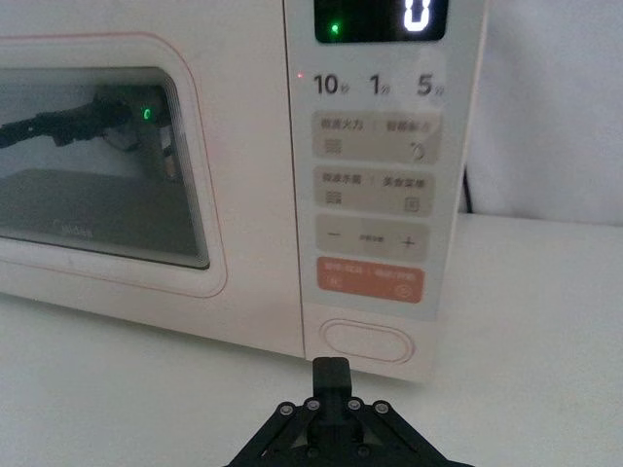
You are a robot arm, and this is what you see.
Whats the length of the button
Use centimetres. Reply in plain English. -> Based on the photo, the length of the button is estimated at 5.9 centimetres.
